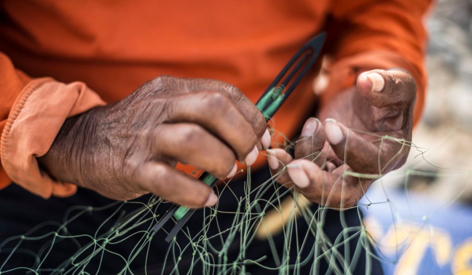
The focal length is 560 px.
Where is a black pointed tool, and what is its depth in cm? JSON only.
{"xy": [266, 109], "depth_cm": 35.2}
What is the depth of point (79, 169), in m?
0.342
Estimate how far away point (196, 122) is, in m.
0.292
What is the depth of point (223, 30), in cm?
43.7
